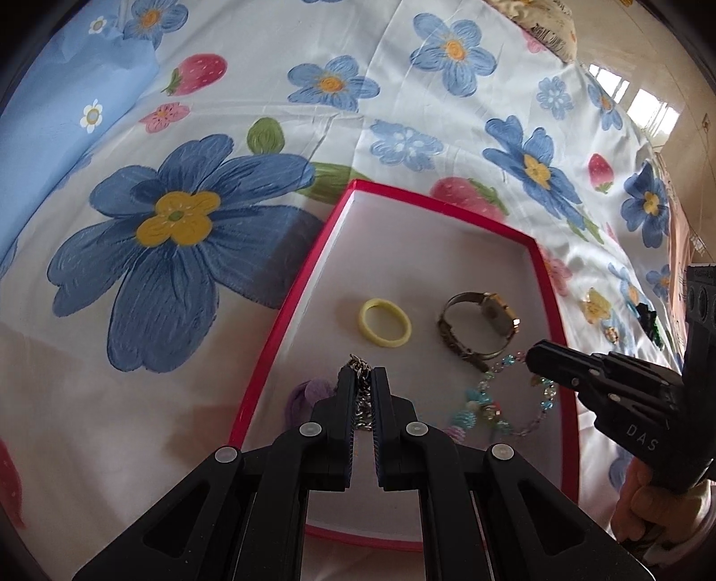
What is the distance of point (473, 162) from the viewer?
1.213 ft

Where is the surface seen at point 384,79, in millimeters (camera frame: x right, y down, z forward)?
(36, -378, 345)

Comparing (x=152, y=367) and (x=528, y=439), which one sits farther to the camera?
(x=528, y=439)

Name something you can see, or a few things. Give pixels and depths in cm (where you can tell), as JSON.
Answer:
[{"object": "purple hair tie", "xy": [304, 395]}, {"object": "red-rimmed box", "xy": [291, 308], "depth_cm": 16.9}, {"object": "yellow ring", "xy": [384, 322]}, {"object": "gold wristwatch", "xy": [481, 323], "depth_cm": 21.3}, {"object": "beaded bracelet", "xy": [500, 402]}]

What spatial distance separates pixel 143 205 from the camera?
0.192m

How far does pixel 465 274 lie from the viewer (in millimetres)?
243

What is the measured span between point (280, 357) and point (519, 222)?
0.335m

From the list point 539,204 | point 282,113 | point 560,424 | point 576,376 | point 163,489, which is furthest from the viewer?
point 539,204

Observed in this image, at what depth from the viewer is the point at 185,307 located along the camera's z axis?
0.529ft

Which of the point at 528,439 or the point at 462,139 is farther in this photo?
the point at 462,139

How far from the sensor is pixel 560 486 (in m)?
0.124

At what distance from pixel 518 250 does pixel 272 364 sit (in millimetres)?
276

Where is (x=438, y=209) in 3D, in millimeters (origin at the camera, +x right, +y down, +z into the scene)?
(80, -101, 272)

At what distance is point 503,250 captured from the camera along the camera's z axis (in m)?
0.272

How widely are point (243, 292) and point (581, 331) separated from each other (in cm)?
33.9

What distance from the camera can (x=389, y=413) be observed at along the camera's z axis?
0.293 feet

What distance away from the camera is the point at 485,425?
6.24 inches

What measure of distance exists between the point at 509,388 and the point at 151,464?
0.793 feet
